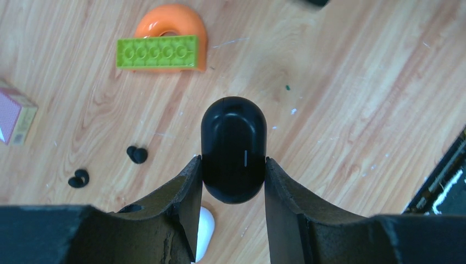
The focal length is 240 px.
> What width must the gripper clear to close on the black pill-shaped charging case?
3.7 centimetres.
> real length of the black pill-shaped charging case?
6.3 centimetres.
